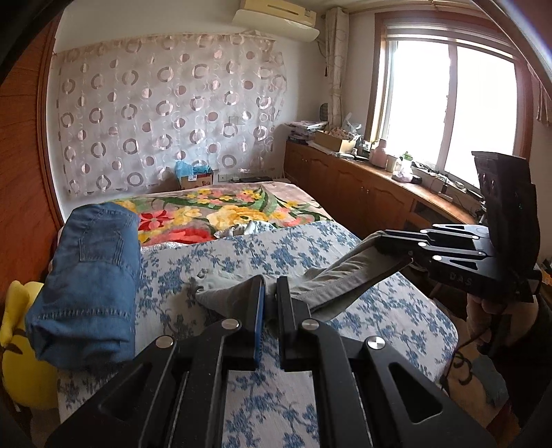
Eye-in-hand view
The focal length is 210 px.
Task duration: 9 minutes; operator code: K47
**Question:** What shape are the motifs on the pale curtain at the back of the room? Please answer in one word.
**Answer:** Circular

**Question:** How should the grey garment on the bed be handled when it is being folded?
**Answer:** Lay it flat and smooth it first.

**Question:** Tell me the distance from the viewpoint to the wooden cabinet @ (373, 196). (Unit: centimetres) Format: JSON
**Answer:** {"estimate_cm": 134.6}

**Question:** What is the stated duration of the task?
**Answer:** The stated duration of the task is 9 minutes.

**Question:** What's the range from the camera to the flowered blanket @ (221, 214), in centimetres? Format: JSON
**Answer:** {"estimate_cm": 102.9}

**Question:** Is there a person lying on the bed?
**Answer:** No, there is not.

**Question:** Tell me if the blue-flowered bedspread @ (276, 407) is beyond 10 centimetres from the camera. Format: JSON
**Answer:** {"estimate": true}

